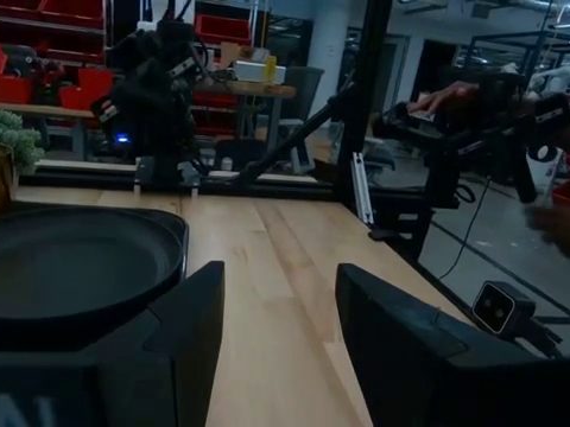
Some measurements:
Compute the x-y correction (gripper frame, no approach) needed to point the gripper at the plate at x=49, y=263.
24.2 centimetres to the left / 14.2 centimetres down
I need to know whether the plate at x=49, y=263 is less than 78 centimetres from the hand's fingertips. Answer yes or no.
yes
